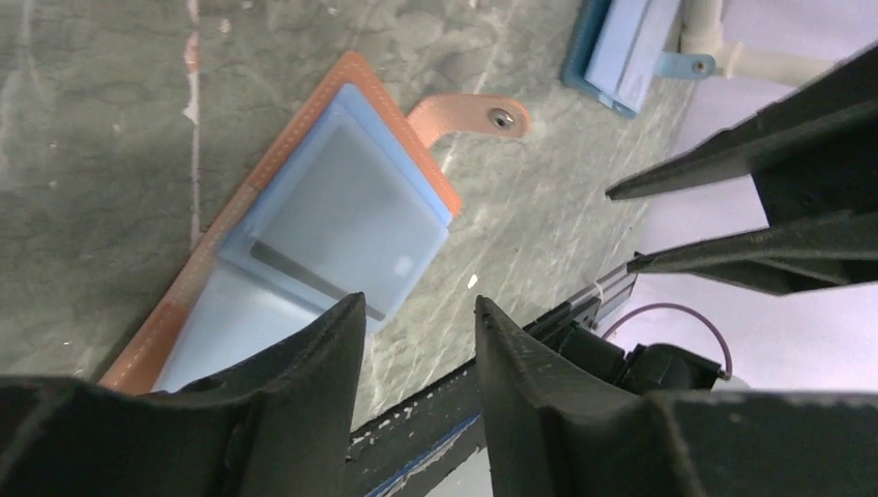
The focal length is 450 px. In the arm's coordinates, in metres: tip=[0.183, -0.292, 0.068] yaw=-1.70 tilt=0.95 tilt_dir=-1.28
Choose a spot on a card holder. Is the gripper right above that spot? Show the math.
Card holder: at (321, 212)
Where the gripper would land: (331, 257)
Offset right in the image ≈ -0.002 m
Offset up in the image ≈ 0.020 m
Image right, in the arm's axes = (cos(yaw), sin(yaw)) = (cos(-1.70), sin(-1.70)) = (-0.129, -0.992)
Image up, in the arm's axes = (-sin(yaw), cos(yaw)) = (0.992, -0.129)
Move = offset right × image right + offset up × image up = -0.002 × (-0.129, -0.992) + 0.020 × (0.992, -0.129) = (0.020, -0.001) m
Target = tip + move = (0.183, -0.292) + (0.020, -0.001) = (0.203, -0.293) m
Length of the move = √(0.020² + (-0.001)²) = 0.02002 m
Lined up (within 0.02 m)? 0.02002 ≥ 0.02, so no
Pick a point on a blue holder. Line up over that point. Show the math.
Blue holder: at (626, 47)
Where the gripper would land: (331, 257)
Offset right in the image ≈ 0.256 m
Offset up in the image ≈ 0.054 m
Image right, in the arm's axes = (cos(yaw), sin(yaw)) = (cos(-1.70), sin(-1.70)) = (-0.129, -0.992)
Image up, in the arm's axes = (-sin(yaw), cos(yaw)) = (0.992, -0.129)
Move = offset right × image right + offset up × image up = 0.256 × (-0.129, -0.992) + 0.054 × (0.992, -0.129) = (0.021, -0.261) m
Target = tip + move = (0.183, -0.292) + (0.021, -0.261) = (0.204, -0.553) m
Length of the move = √(0.021² + (-0.261)²) = 0.262 m
Lined up to begin with (within 0.02 m)? 0.262 ≥ 0.02, so no
